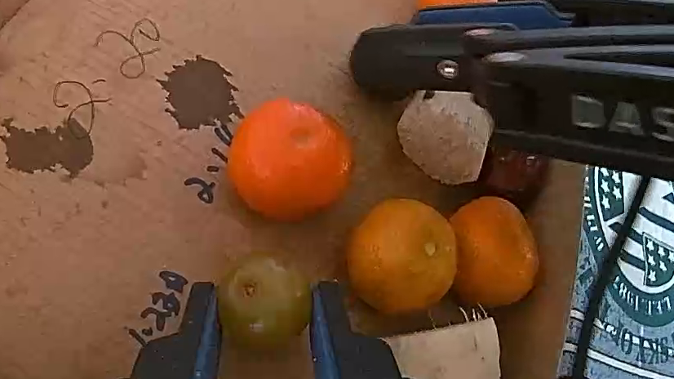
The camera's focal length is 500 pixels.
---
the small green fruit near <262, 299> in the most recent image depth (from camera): 109 mm
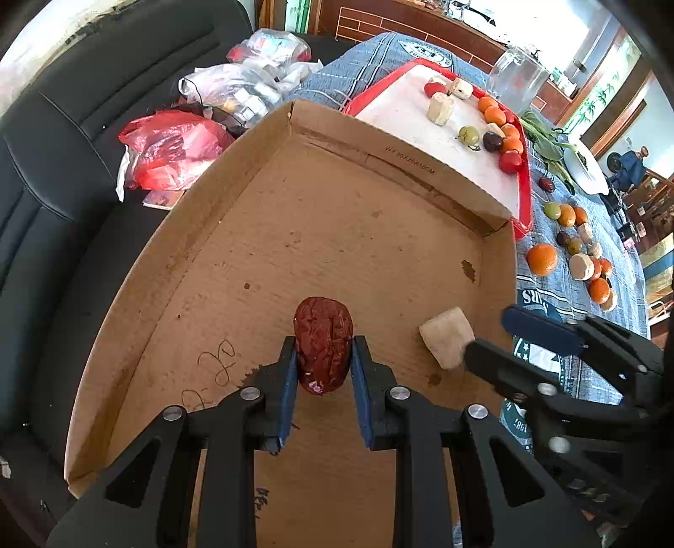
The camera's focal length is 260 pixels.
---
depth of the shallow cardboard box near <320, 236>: 164 mm
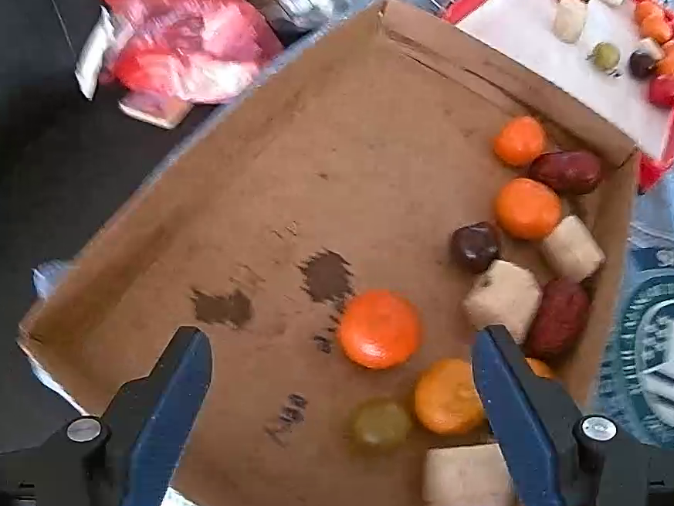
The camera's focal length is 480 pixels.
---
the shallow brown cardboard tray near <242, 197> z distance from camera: 240 mm
